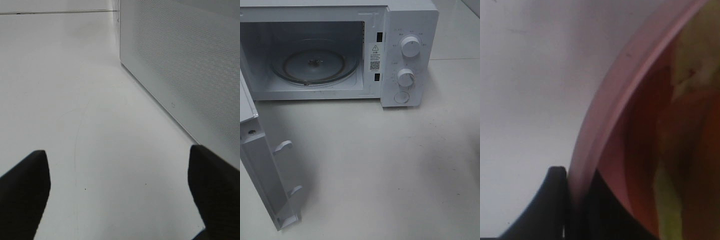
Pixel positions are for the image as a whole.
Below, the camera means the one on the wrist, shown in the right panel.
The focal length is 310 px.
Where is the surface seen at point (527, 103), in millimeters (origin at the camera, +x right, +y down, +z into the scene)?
(-53, -12, 222)

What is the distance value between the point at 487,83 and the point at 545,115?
4.8 centimetres

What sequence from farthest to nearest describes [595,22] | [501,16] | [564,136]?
[564,136]
[595,22]
[501,16]

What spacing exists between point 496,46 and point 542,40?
32mm

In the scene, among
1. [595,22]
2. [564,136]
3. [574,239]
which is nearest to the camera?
[574,239]

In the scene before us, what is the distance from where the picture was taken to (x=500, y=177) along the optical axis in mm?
234

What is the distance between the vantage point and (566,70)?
0.735 feet

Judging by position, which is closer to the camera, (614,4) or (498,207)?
(614,4)

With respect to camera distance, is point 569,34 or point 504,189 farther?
point 504,189

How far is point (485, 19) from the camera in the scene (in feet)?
0.636

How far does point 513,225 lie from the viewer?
0.252 feet

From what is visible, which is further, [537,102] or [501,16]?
[537,102]

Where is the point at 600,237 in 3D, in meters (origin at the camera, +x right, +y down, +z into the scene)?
(0.000, 0.027, 0.072)

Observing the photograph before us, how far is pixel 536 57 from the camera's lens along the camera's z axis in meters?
0.213

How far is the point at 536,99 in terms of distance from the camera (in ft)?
0.733

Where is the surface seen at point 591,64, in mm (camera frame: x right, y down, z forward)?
(-6, -41, 229)

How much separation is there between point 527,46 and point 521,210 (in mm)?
131

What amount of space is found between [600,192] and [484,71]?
5.70 inches

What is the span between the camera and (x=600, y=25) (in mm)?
221

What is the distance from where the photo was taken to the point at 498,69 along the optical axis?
20.7 centimetres

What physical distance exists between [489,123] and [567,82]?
64mm

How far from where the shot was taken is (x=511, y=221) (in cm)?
24.9
